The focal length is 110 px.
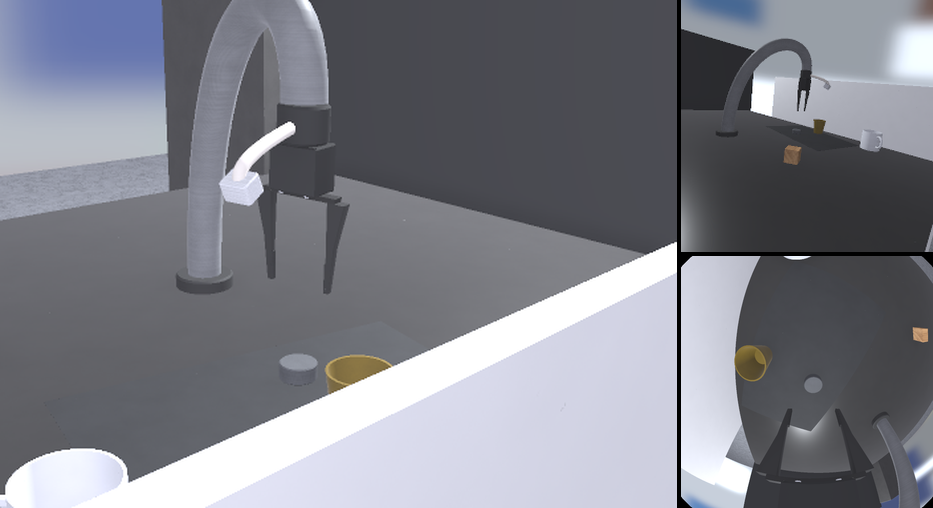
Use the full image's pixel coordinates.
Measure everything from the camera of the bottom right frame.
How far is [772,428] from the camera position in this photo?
1.224 ft

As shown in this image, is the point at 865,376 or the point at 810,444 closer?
the point at 865,376

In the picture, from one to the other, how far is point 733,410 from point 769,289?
889mm

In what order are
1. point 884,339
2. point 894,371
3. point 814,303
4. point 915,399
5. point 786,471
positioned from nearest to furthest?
1. point 814,303
2. point 884,339
3. point 894,371
4. point 915,399
5. point 786,471

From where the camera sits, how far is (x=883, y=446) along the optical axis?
517mm

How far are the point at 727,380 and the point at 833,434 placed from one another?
721 mm

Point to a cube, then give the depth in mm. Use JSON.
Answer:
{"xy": [916, 335], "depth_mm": 193}

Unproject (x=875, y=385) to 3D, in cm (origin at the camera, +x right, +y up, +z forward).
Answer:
(21.9, -1.2, 29.3)

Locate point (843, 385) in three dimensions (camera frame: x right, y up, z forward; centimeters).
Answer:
(10.3, -1.1, 29.1)

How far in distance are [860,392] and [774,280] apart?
400 millimetres

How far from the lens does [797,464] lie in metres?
0.558

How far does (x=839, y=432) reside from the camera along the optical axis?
389mm

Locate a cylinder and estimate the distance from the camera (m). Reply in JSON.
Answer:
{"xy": [812, 383], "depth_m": 0.263}

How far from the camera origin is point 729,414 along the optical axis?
665 millimetres

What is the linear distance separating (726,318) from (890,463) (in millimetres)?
1824

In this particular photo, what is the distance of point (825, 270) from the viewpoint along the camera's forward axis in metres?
0.151

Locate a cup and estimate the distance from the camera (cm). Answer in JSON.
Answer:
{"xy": [752, 362], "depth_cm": 23.7}

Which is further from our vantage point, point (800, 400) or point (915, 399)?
point (915, 399)

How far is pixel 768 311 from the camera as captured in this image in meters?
0.201

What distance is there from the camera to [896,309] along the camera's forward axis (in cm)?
18.0
